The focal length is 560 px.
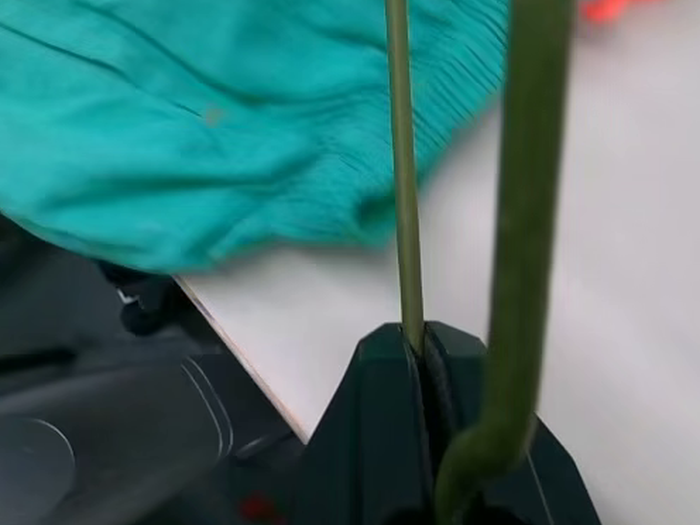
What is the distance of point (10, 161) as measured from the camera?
0.158 meters

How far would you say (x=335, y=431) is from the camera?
67mm

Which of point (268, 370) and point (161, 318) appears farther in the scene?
point (161, 318)

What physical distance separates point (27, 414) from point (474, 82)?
0.273 meters

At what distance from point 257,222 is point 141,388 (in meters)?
0.236

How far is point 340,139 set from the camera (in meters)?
0.156

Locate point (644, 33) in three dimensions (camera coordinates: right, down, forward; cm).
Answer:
(9.3, -7.2, 17.6)

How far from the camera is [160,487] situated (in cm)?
32.6

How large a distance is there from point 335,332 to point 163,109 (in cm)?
8.1

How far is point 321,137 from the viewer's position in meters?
0.157

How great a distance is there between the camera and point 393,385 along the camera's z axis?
0.072 m

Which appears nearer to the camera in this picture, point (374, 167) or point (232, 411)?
point (374, 167)

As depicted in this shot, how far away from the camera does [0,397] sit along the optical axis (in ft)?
0.966

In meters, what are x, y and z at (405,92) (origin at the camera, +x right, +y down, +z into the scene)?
(0.010, -0.029, 0.096)

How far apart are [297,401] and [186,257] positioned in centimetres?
5.0

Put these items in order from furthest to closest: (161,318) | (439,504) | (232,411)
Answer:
(161,318) > (232,411) > (439,504)

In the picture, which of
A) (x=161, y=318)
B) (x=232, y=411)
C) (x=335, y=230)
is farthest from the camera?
(x=161, y=318)

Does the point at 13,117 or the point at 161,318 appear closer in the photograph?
the point at 13,117

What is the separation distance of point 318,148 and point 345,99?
0.057 feet

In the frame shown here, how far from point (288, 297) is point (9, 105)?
102 mm

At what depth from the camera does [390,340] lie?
83 millimetres

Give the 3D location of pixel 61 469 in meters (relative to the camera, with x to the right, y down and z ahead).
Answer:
(-0.147, 0.105, 0.277)

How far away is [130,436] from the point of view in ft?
1.036
